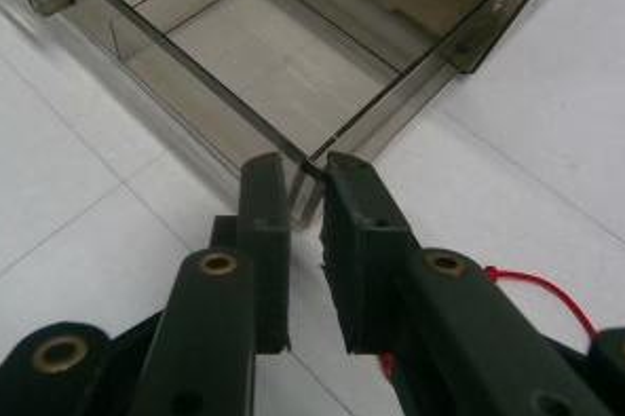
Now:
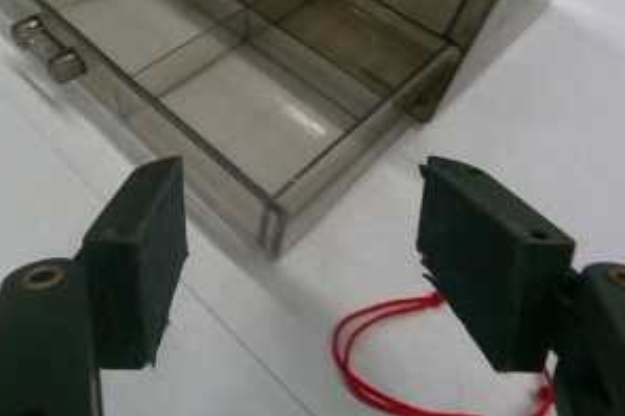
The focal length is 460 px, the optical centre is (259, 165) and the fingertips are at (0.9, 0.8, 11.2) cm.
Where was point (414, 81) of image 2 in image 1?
[466, 25]
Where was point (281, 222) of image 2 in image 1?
[317, 187]
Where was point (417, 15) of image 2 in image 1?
out of view
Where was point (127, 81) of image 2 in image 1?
[129, 14]
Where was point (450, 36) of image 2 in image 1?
out of view
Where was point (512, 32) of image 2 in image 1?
out of view
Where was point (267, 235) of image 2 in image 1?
[297, 201]
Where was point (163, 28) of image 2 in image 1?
out of view
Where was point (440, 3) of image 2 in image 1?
out of view
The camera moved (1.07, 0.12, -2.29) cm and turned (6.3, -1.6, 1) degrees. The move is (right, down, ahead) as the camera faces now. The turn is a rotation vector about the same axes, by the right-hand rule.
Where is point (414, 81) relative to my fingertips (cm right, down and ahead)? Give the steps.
In image 1: (466, 25)
Lens distortion: small
Corrected for the turn = (466, 25) rotated by (-6.3, 1.6, -1) degrees = (474, 74)
Shift in x = 474 − 414 = 60 px
Pixels from centre = 474 − 259 = 215 px
Depth = (focal length × move right − pixels from centre × move ahead) / shift = (460 × 1.07 − 215 × (-2.29)) / 60 = (492.2 − (-492.35)) / 60 = 984.55 / 60 = 16.4 cm
Right of the camera = (x − centre x) × depth / focal length = (414 − 259) × 16.4 / 460 = 5.5 cm
Down from the camera = (y − centre y) × depth / focal length = (81 − 165) × 16.4 / 460 = -3.0 cm
From the fingertips = (right, down, depth) − fingertips = (5.5, -3.0, 16.4) − (0.9, 0.8, 11.2) = (4.6, -3.8, 5.2) cm
Would closing now pinch that exact spot? no
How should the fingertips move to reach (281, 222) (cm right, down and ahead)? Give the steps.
In image 1: (317, 187)
Lens distortion: small
Corrected for the turn = (317, 187) rotated by (-6.3, 1.6, -1) degrees = (332, 237)
Shift in x = 332 − 281 = 51 px
Pixels from centre = 332 − 259 = 73 px
Depth = (focal length × move right − pixels from centre × move ahead) / shift = (460 × 1.07 − 73 × (-2.29)) / 51 = (492.2 − (-167.17)) / 51 = 659.37 / 51 = 12.9 cm
Right of the camera = (x − centre x) × depth / focal length = (281 − 259) × 12.9 / 460 = 0.6 cm
Down from the camera = (y − centre y) × depth / focal length = (222 − 165) × 12.9 / 460 = 1.6 cm
From the fingertips = (right, down, depth) − fingertips = (0.6, 1.6, 12.9) − (0.9, 0.8, 11.2) = (-0.3, 0.8, 1.7) cm
Would closing now pinch that exact spot? maybe
